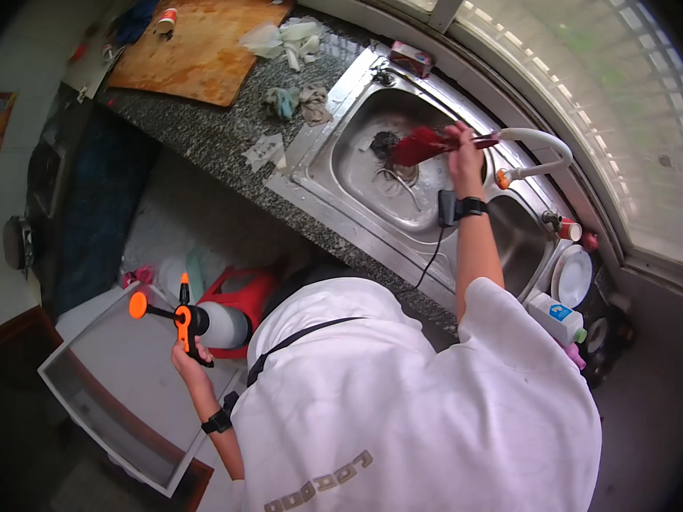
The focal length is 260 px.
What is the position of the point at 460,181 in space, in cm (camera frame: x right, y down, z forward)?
(23.7, -14.8, 47.0)

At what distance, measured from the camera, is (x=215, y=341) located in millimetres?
496

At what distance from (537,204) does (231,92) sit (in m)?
0.912

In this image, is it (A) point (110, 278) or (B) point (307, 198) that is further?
(A) point (110, 278)

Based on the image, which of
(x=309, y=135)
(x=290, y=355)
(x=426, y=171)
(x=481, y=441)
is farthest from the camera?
(x=426, y=171)

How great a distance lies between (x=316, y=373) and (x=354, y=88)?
63.7 centimetres

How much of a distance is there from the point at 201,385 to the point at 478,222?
0.581 meters

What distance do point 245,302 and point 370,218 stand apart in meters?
0.706

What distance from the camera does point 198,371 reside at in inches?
15.12

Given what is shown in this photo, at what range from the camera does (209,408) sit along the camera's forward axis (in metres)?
0.372

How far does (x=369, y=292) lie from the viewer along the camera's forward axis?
1.625 feet

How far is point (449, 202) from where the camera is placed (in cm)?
45.3

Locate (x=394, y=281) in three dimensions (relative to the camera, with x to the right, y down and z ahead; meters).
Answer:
(0.138, 0.065, 0.671)

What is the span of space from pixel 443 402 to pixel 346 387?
0.377 feet

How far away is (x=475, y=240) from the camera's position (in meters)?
0.415

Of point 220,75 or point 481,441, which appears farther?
point 220,75

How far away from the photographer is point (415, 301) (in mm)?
682

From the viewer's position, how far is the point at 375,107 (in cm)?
72.2

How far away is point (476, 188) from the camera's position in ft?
1.468

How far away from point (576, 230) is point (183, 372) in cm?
103.7

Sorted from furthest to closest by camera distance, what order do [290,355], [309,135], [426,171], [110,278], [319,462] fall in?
[110,278]
[426,171]
[309,135]
[290,355]
[319,462]

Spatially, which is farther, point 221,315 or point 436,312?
point 436,312

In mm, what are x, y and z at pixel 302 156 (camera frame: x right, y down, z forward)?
(-95, -247, 612)
